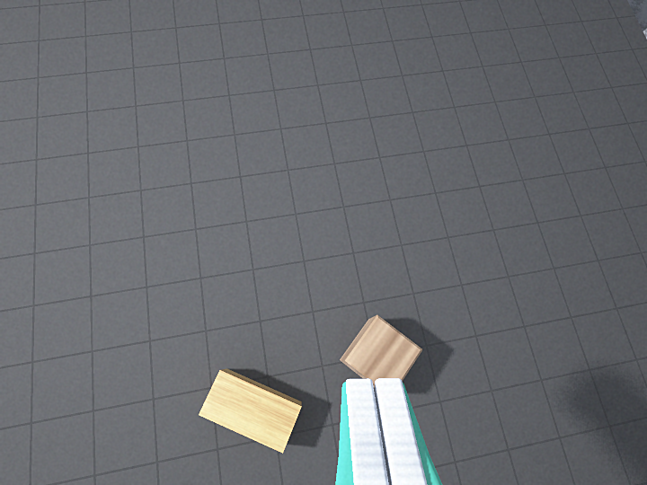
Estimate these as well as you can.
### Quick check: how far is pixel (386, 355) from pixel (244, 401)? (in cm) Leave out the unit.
9.3

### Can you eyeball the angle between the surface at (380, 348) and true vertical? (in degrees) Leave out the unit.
90

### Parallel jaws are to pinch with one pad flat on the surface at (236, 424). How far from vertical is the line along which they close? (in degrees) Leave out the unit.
0

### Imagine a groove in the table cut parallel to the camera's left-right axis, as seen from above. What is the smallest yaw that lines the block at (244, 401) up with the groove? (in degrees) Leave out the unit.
23

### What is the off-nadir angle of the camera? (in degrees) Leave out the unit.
17

